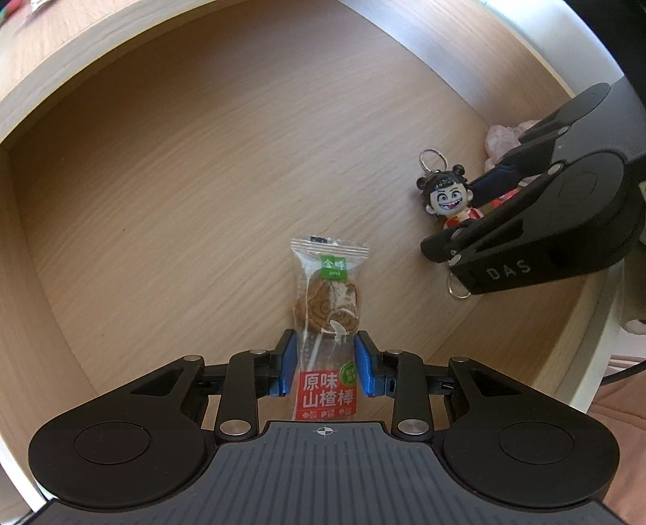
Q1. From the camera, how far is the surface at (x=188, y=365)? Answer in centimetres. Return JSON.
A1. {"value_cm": 8.5}

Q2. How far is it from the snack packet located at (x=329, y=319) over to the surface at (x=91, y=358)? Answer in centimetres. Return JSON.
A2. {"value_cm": 14.4}

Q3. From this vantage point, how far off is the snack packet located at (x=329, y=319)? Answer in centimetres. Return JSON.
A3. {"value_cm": 14.2}

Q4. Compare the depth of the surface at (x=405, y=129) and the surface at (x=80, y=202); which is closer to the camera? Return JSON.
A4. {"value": "surface at (x=80, y=202)"}

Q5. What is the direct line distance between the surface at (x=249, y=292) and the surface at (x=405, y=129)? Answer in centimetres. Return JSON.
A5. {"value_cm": 15.7}

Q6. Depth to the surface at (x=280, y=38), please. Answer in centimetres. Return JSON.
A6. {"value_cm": 19.6}

